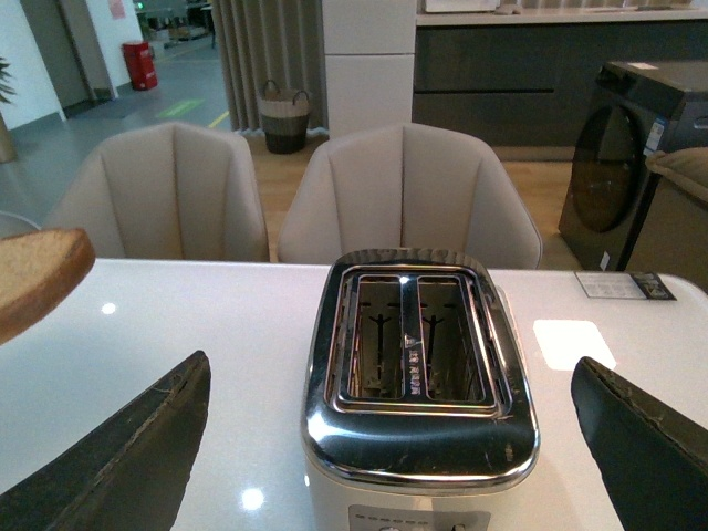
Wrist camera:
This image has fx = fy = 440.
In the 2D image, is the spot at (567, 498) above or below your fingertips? below
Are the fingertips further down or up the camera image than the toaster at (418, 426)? up
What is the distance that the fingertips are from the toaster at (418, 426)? 18.6 centimeters
